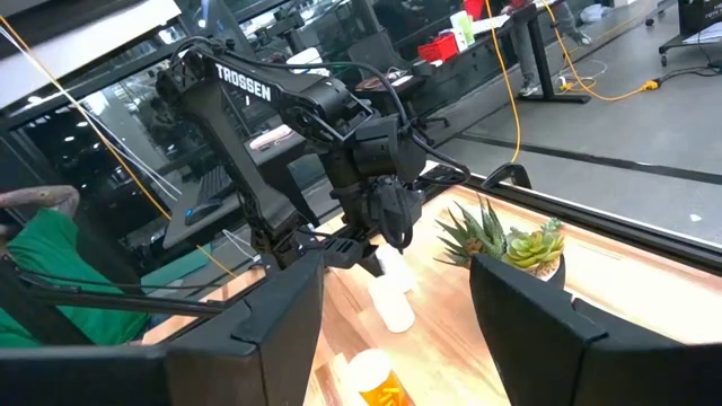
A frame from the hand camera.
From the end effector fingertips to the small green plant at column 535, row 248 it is 334 mm.
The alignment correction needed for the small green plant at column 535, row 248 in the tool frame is 170 mm right and 130 mm down.
